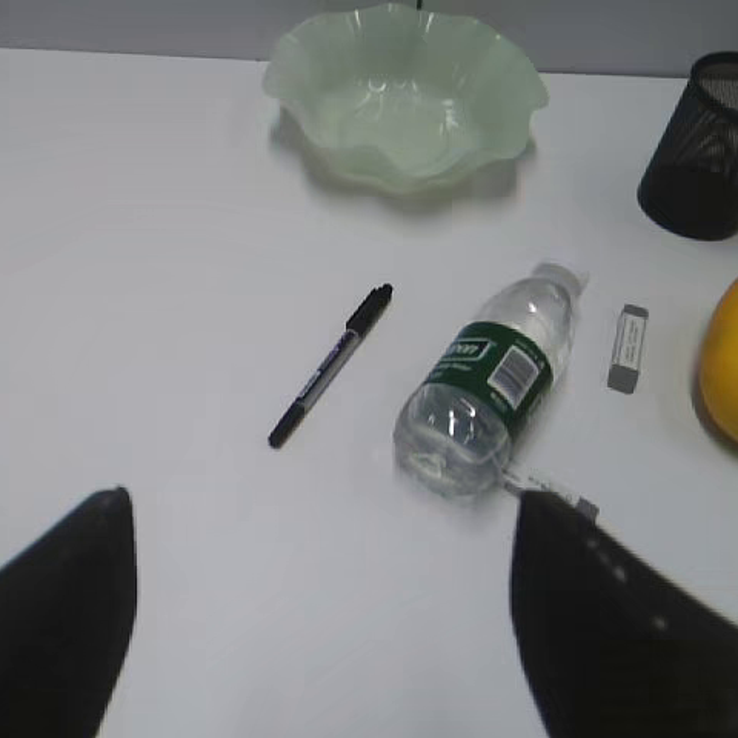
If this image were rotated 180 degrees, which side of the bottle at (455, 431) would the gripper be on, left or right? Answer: Right
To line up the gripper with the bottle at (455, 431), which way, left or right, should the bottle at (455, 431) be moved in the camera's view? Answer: Left
